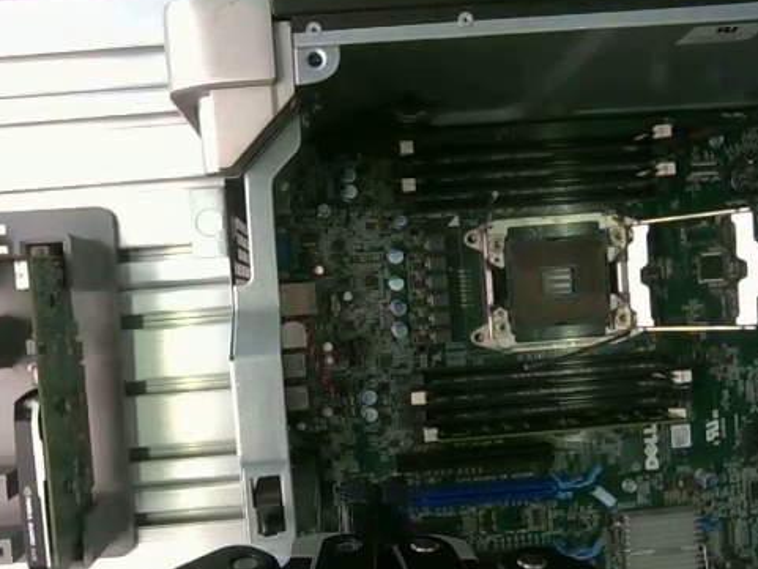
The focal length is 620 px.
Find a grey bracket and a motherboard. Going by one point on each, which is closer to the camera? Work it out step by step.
Grey bracket: at (230, 52), depth ≈ 19.9 cm
Motherboard: at (541, 316), depth ≈ 35.1 cm
Compare the depths: 19.9 < 35.1
Closer: grey bracket
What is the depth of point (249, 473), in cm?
20.3
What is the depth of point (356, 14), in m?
0.200
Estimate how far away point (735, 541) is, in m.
0.359
